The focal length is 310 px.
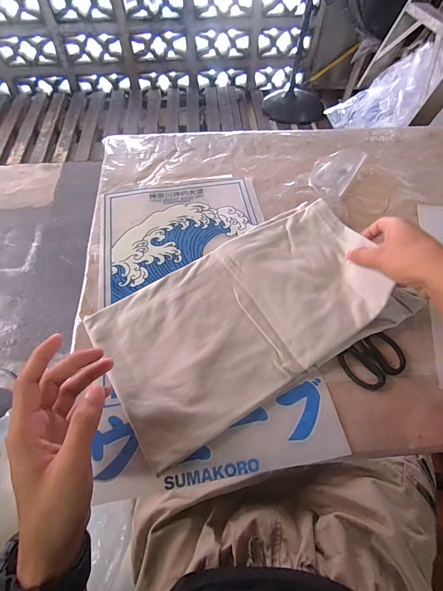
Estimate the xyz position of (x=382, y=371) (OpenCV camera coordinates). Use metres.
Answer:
(0.182, 0.086, 0.346)

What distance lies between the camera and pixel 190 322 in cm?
36.7

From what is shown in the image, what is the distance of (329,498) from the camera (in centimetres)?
52.3

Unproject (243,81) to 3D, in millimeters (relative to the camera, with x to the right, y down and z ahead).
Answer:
(156, -1552, 2211)

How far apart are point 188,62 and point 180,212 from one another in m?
2.24

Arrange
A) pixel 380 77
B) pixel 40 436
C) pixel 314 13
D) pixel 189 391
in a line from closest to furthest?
pixel 40 436 → pixel 189 391 → pixel 380 77 → pixel 314 13

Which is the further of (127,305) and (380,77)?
(380,77)

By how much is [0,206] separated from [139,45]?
139.5cm

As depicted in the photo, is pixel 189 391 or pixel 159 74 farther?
pixel 159 74

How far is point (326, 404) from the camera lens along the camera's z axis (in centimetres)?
33.3

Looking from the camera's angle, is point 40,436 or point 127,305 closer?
point 40,436

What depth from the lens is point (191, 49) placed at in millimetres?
2062

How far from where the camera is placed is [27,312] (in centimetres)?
130.3

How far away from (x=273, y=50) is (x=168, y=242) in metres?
2.34

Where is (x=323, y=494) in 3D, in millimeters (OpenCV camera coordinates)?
(178, 345, 531)

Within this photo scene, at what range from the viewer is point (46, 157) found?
182.8 cm

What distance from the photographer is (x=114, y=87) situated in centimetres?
217.4

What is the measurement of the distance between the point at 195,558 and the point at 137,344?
1.051 feet

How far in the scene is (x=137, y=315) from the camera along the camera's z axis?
37.4cm

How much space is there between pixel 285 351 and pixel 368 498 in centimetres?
33.8

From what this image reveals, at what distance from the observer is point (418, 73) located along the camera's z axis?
1.08 m

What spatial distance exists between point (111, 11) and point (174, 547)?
2.60 metres

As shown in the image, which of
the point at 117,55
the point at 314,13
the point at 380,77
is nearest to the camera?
the point at 380,77
